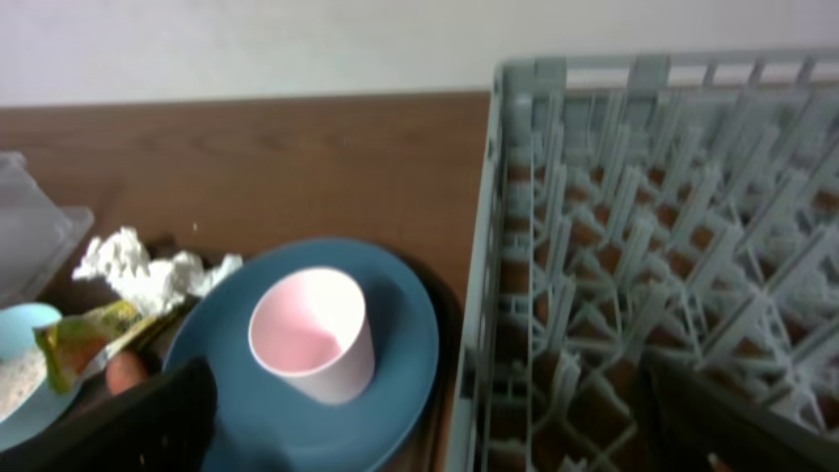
Suppose the image is cut in two down the middle and only the right piece is saved. Is the part of the dark blue plate seen at (281,433) in the saved piece?
A) yes
B) no
-> B
Suppose you stand behind the camera facing the same way. Which shoulder, right or left, is the bowl seen at (24,316) closer to?
A) left
B) right
-> A
Nudging the bowl seen at (24,316) so it sits further from the image's vertical centre line means moving it which way, left or right?
A) right
B) left
-> B
